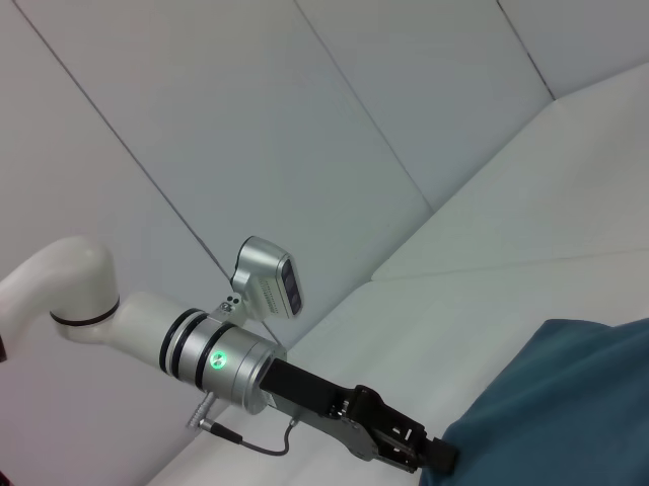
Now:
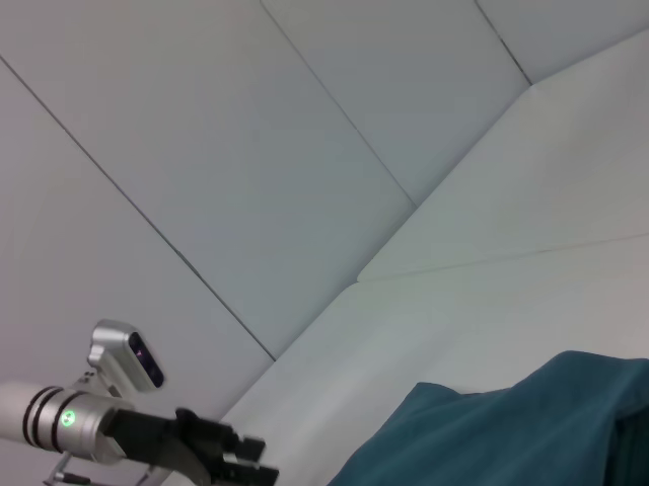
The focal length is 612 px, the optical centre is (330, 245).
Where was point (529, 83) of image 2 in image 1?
[552, 98]
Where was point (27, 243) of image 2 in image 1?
[56, 219]
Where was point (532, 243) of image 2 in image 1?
[550, 251]
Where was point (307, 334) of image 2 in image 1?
[319, 328]
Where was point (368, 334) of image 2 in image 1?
[381, 330]
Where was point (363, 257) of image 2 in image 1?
[378, 257]
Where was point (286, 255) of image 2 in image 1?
[303, 250]
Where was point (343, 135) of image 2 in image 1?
[366, 136]
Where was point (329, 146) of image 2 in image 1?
[352, 146]
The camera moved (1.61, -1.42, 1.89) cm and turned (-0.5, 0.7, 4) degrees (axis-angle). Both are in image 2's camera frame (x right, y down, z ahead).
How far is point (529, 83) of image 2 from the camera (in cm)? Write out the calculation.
Match in image 1: (552, 98)
Lens distortion: small
Without the rotation = (552, 98) rotated by (0.5, -0.7, -4) degrees = (533, 78)
Disparity in y = 78 - 83 = -5 px, too small to triangulate
Depth by eye ≈ 131.4 cm
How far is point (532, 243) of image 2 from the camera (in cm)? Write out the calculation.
Match in image 1: (550, 251)
Lens distortion: small
Without the rotation = (550, 251) rotated by (0.5, -0.7, -4) degrees = (541, 231)
Disparity in y = 231 - 243 = -12 px
Pixels from centre = 231 - 245 = -14 px
Depth = (focal length * move down - pixels from centre * move ahead) / disparity = (612 * (-1.42) - (-14) * 1.89) / (-12) = (-869.04 - (-26.46)) / (-12) = -842.58 / (-12) = 70.2 cm
